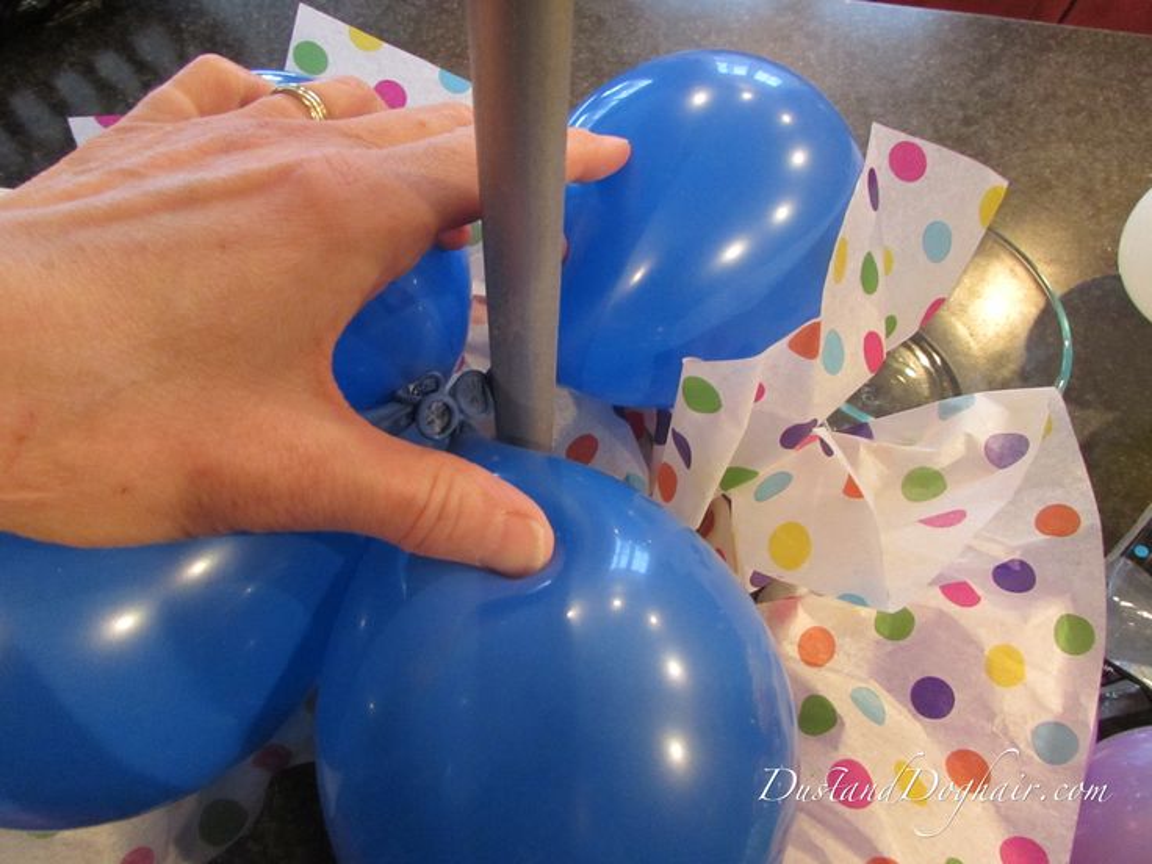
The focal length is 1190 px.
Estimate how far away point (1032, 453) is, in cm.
36.9
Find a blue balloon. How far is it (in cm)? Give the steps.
Pixel: (700, 221)
Endpoints: (603, 396), (784, 68)
Apparent size = sqrt((784 - 603)^2 + (396 - 68)^2) = 375 px
True size ≈ 11.5 cm
Depth = focal length * true size / apparent size = 1190 * 11.5 / 375 = 36.5 cm
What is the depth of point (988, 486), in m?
0.369
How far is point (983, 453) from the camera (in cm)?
37.6
